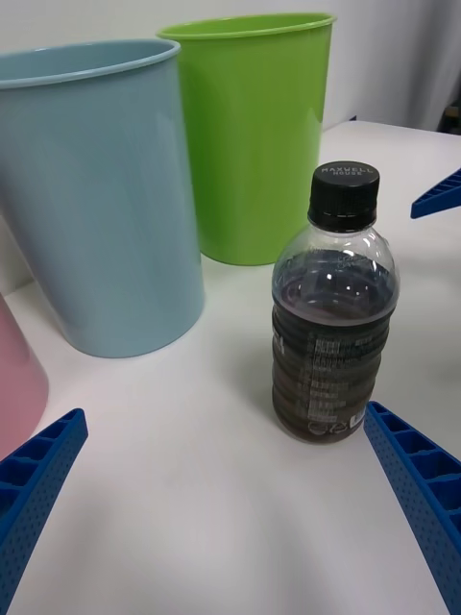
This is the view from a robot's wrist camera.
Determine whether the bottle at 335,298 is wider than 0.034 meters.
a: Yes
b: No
a

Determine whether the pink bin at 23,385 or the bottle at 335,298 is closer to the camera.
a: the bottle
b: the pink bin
a

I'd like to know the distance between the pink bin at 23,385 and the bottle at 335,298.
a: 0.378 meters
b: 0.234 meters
b

